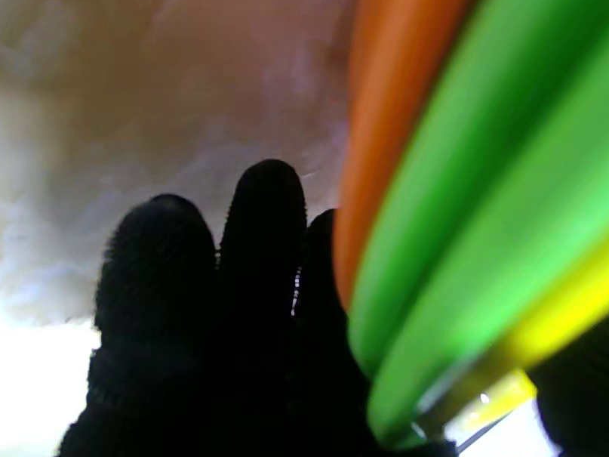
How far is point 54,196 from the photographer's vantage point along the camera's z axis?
3.55 inches

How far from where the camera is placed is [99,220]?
10.0cm

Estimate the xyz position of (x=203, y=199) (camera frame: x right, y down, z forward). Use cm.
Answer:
(-2.7, -0.8, 11.2)

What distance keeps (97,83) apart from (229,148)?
0.034 meters

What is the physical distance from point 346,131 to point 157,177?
5.5 cm

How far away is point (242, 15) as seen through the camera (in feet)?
0.278

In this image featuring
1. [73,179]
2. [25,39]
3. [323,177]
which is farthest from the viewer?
[323,177]

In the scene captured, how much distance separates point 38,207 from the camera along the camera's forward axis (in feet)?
0.294

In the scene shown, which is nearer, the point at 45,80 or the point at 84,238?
the point at 45,80

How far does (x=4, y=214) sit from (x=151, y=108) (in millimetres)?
37

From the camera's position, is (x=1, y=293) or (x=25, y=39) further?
(x=1, y=293)

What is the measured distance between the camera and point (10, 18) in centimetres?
6.7

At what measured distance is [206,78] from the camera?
9.0cm

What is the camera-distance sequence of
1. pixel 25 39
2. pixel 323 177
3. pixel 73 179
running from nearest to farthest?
pixel 25 39
pixel 73 179
pixel 323 177

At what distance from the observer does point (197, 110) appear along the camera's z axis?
9.4 centimetres

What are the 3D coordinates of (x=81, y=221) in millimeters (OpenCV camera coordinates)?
(-52, -2, 97)

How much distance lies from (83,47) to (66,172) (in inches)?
1.05

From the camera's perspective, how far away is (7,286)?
9.9cm

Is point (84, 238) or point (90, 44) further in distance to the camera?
point (84, 238)

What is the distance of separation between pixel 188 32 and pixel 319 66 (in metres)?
0.034

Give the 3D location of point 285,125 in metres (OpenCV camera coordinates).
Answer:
(-0.005, -0.027, 0.109)

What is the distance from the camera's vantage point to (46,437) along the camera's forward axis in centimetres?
15.2
